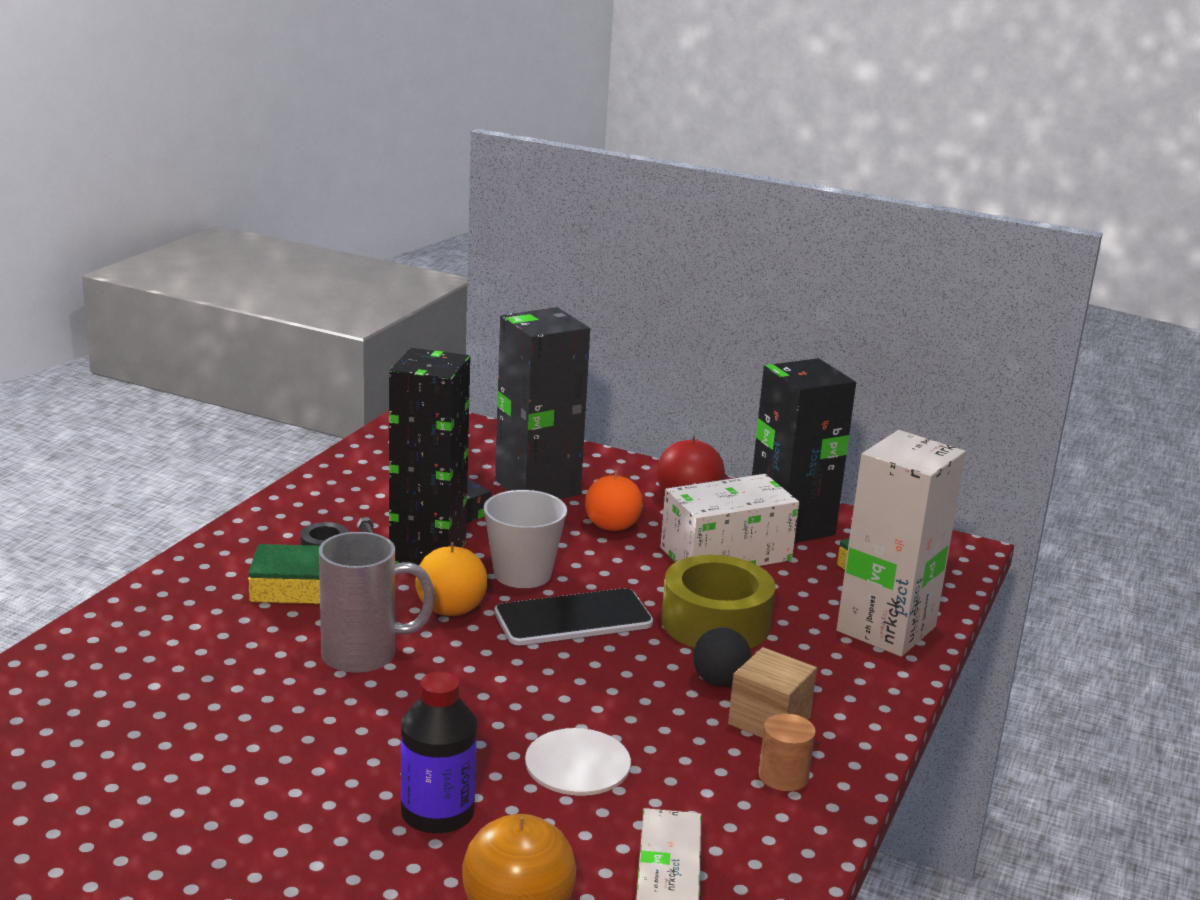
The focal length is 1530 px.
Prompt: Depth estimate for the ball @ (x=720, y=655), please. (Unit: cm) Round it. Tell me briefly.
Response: Approximately 140 cm.

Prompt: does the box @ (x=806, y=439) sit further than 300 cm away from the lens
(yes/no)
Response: No.

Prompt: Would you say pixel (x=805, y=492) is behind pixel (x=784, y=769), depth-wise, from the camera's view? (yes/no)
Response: Yes.

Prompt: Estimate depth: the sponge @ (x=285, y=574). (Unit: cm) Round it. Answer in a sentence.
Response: Its depth is about 151 cm.

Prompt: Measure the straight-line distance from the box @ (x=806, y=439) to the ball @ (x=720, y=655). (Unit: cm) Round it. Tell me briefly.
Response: About 34 cm apart.

